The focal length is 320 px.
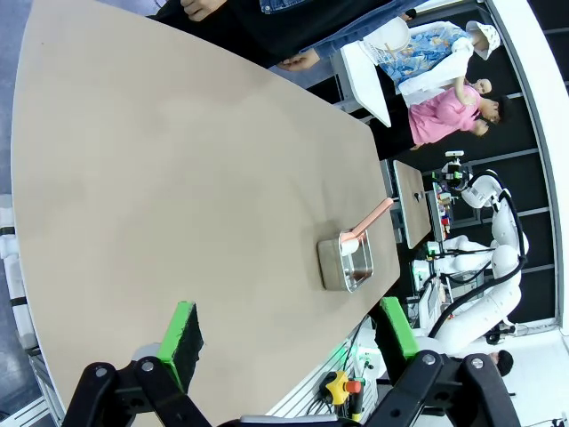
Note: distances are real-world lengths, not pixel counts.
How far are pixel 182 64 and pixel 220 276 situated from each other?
303 mm

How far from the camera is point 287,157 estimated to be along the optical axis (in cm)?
61.2

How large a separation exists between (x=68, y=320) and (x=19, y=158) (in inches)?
6.04

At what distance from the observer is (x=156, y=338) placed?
12.37 inches

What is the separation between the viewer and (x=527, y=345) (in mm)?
3109

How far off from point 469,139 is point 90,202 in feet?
14.991

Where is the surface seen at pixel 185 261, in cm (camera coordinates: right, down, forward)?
(-11.7, 5.2, 36.9)

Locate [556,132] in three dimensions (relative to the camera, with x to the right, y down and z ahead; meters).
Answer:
(3.373, -1.054, 2.849)

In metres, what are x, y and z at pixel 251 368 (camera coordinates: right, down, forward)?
(-0.047, 0.214, 0.424)

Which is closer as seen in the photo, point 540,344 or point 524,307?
point 540,344

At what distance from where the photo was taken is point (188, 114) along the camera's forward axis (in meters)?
0.410

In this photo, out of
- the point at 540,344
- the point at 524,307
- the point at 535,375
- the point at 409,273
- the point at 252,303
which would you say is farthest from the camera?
the point at 524,307

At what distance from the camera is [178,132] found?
1.286ft

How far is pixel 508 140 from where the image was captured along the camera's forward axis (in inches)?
135.38

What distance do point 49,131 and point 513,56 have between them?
15.737ft

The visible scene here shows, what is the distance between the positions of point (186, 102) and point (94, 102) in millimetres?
142

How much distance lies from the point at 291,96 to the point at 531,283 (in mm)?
4476

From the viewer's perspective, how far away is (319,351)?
0.585 metres

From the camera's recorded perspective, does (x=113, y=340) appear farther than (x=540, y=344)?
No

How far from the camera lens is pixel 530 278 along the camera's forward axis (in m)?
3.424

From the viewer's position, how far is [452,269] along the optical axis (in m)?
1.898

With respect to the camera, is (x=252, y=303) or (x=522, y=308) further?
(x=522, y=308)

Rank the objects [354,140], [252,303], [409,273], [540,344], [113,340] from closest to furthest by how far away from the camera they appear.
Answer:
[113,340]
[252,303]
[354,140]
[409,273]
[540,344]
